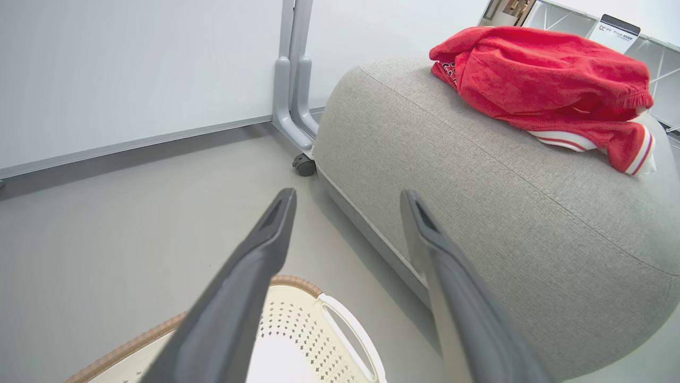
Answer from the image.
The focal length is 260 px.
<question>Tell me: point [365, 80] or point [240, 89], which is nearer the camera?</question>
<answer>Point [365, 80]</answer>
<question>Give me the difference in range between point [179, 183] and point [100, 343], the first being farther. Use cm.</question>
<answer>23.4 centimetres</answer>
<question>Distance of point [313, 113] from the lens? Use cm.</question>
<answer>82.5 centimetres</answer>
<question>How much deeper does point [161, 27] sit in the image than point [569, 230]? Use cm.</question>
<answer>18.0 centimetres</answer>
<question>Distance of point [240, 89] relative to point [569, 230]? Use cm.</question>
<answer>65.6 centimetres</answer>
